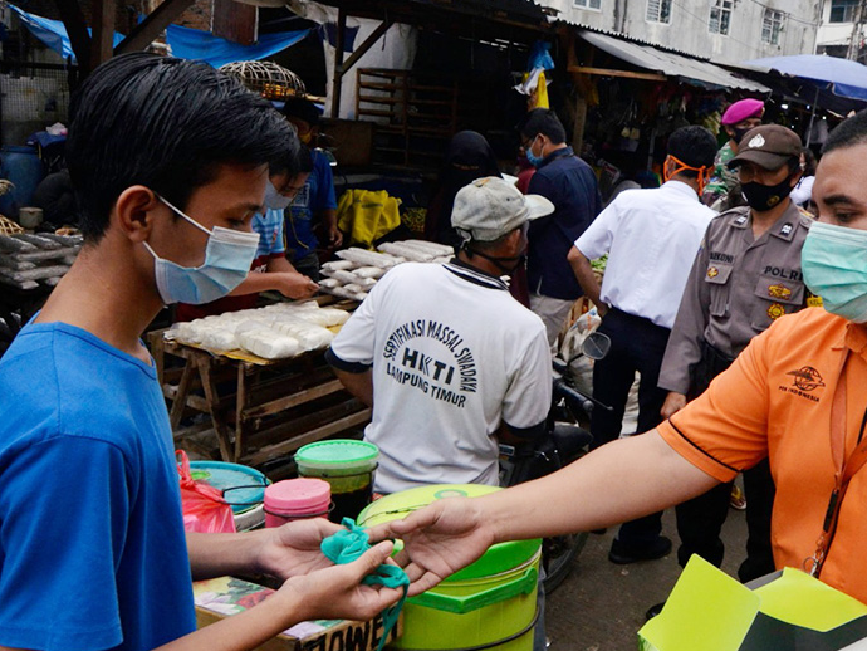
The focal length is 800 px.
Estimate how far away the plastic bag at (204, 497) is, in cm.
230.7
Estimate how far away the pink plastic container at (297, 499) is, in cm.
232.6
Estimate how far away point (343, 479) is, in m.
2.689
